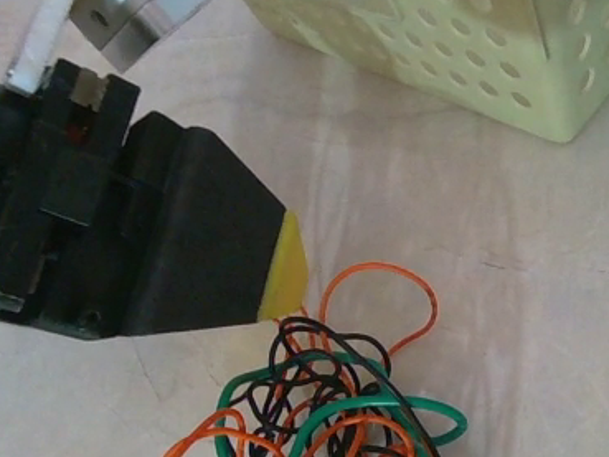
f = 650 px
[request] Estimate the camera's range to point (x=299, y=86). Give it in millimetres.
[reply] I'd estimate 321 mm.
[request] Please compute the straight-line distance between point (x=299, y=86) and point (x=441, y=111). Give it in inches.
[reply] I'd say 3.2 in.
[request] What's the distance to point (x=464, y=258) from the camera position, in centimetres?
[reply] The camera is 22.7 cm from point (x=464, y=258).
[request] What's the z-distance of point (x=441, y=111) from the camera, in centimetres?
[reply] 26.8 cm from the camera.
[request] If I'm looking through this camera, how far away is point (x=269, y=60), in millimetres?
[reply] Somewhere near 344 mm.
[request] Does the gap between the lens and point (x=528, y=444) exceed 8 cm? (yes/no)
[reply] yes
